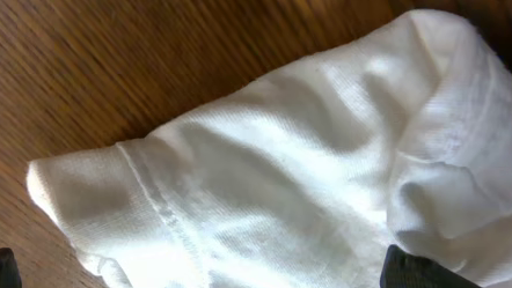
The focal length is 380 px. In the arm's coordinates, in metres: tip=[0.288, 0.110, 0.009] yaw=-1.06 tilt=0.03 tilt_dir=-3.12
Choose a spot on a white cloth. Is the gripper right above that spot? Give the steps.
White cloth: pixel (386, 145)
Spot straight below the gripper: (201, 240)
Offset right in the picture ≈ 0.045 m
Offset up in the picture ≈ 0.030 m
Picture right, in the arm's axes = (cos(yaw), sin(yaw)) = (cos(-1.06), sin(-1.06)) = (0.489, -0.872)
Picture up, in the arm's axes = (-sin(yaw), cos(yaw)) = (0.872, 0.489)
Move = offset right × picture right + offset up × picture up = 0.045 × (0.489, -0.872) + 0.030 × (0.872, 0.489) = (0.048, -0.025) m
New position = tip + move = (0.288, 0.110) + (0.048, -0.025) = (0.336, 0.085) m
Length of the move = √(0.048² + (-0.025)²) = 0.054 m
Lined up (within 0.02 m)? 0.054 ≥ 0.02, so no
